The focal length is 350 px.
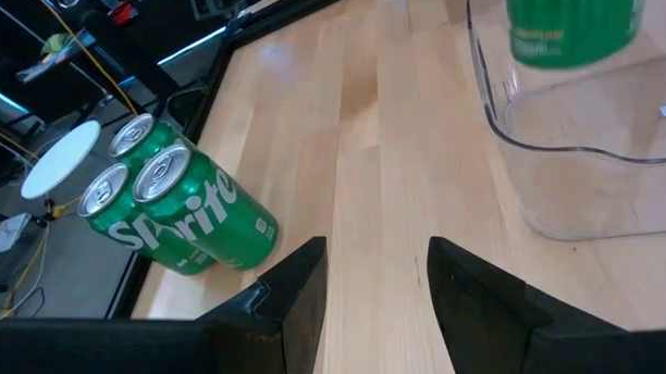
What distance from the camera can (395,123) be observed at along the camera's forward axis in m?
0.358

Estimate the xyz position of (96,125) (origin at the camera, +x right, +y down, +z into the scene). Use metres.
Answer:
(-1.088, -0.282, 1.617)

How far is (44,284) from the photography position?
247.1cm

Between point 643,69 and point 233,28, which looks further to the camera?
point 233,28

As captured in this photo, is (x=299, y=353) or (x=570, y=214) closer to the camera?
(x=299, y=353)

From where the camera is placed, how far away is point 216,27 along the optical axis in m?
3.469

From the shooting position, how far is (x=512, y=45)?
0.214 m

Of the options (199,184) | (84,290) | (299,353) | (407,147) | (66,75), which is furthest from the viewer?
(66,75)

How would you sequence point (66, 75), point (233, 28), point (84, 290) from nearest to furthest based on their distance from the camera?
point (233, 28)
point (84, 290)
point (66, 75)

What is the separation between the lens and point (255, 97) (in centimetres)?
53.4

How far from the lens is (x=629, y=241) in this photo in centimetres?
20.8

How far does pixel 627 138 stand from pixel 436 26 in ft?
0.833

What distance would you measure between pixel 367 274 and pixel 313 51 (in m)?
0.378

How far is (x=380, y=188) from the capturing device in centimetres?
31.9

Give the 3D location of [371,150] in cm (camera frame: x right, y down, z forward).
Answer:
(3.8, -3.6, 35.2)

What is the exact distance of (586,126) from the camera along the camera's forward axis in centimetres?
26.3

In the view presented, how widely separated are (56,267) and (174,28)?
2.320 m

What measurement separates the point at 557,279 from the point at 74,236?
327.5 centimetres

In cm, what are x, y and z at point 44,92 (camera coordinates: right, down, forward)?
(-324.1, -105.4, 395.3)

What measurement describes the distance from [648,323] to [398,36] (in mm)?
385

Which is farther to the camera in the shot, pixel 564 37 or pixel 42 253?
pixel 42 253

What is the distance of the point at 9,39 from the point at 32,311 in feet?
9.288

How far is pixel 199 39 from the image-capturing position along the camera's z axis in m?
3.507
